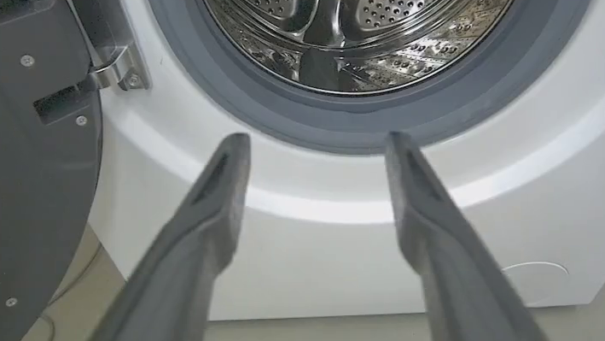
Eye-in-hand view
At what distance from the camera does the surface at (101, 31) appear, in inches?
I'd say 12.7 inches.

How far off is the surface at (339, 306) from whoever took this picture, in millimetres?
Around 581 millimetres.

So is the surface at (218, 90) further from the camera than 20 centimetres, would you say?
yes

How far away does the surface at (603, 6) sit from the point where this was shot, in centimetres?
Around 29.6 centimetres.

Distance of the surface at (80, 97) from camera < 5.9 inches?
no

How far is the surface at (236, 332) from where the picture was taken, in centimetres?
It's 63.0 centimetres away.

